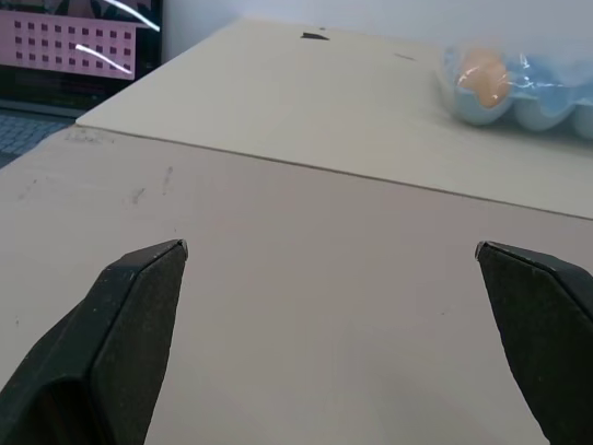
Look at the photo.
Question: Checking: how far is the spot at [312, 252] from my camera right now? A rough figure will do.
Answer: roughly 21 centimetres

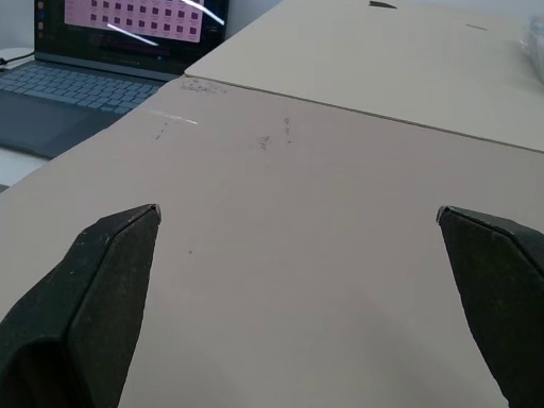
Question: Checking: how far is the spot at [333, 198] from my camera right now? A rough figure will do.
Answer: roughly 20 centimetres

